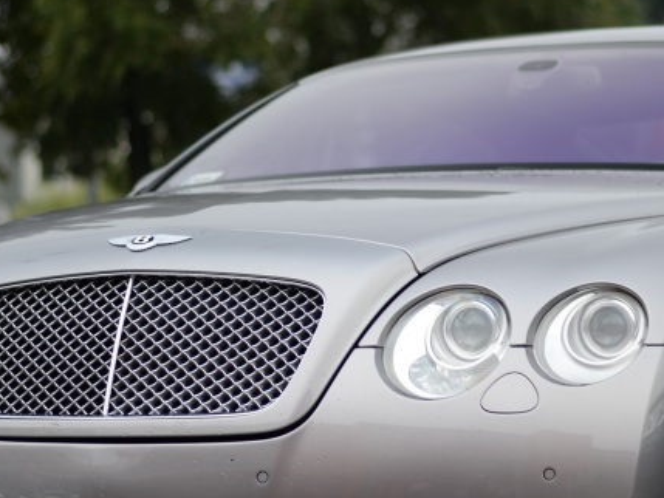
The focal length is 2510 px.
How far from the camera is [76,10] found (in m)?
34.2

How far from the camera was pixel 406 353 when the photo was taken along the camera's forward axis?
4685 mm

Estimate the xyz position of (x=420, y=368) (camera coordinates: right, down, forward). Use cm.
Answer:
(16, 22, 466)

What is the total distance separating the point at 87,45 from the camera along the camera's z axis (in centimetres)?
3452

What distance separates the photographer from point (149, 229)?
5122 mm

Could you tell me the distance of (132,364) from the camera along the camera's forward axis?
4820 millimetres

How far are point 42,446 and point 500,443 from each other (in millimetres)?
902

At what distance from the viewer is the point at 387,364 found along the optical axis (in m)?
4.67

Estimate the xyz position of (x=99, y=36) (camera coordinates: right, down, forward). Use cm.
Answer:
(-319, -293, 3464)

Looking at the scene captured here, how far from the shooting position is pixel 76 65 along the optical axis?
34.9m

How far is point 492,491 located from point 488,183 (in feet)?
3.88

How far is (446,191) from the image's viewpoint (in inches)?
214

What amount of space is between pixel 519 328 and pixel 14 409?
102cm

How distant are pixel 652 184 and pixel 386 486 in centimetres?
129

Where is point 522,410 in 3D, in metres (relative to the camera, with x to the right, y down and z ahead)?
(0.35, 0.30, 4.59)

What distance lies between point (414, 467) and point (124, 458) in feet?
1.84

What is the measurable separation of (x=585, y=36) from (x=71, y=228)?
1864mm

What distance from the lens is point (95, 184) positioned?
43.6 metres
